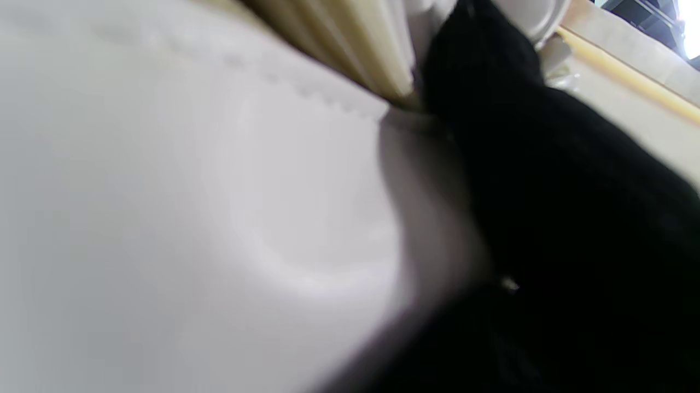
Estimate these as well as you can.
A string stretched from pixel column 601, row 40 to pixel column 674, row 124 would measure twenty-nine centimetres.
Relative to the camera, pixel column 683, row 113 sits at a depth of seventy-six centimetres.
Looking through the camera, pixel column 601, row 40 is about eighty-one centimetres away.
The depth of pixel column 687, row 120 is seventy-six centimetres.
